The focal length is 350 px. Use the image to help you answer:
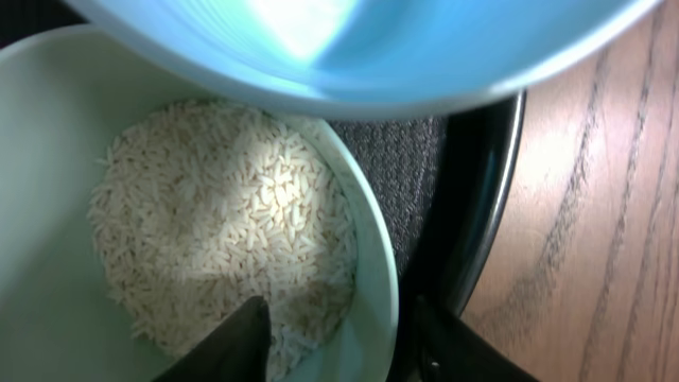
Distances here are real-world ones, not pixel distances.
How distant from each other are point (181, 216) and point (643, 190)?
6.08 inches

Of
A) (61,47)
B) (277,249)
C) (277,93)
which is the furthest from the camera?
(277,249)

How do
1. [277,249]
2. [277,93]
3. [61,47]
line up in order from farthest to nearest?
[277,249] > [61,47] > [277,93]

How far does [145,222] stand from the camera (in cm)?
11.4

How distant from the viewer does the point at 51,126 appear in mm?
89

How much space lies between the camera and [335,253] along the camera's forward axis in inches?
4.17

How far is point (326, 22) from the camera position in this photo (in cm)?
10.7

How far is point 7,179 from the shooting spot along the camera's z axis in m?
0.089

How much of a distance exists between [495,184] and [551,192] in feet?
0.114

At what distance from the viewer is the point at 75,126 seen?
0.311 ft

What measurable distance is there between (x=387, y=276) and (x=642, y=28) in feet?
0.377

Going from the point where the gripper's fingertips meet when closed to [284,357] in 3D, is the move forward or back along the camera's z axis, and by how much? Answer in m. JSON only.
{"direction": "forward", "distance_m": 0.018}

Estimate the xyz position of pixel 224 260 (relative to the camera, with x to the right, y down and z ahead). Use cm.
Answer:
(-3.7, 2.2, 10.9)

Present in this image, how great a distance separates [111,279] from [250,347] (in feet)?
0.241

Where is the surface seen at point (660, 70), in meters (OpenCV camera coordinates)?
(0.102, -0.039, 0.109)

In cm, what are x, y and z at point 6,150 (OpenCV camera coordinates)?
(-8.3, -1.0, 8.4)

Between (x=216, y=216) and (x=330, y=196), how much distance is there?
0.037 m

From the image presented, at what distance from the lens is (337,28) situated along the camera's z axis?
0.352ft

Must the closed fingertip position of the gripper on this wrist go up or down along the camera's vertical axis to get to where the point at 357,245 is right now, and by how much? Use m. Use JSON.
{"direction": "up", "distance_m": 0.018}

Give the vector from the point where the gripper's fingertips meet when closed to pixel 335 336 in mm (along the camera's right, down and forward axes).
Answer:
(-1, 12, 13)

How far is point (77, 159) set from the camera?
0.340ft

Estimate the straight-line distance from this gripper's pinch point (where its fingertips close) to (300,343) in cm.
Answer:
2.6

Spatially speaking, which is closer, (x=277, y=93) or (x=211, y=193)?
(x=277, y=93)

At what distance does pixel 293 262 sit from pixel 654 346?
134mm

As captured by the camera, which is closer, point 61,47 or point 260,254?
point 61,47

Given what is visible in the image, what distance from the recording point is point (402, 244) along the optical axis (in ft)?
0.392
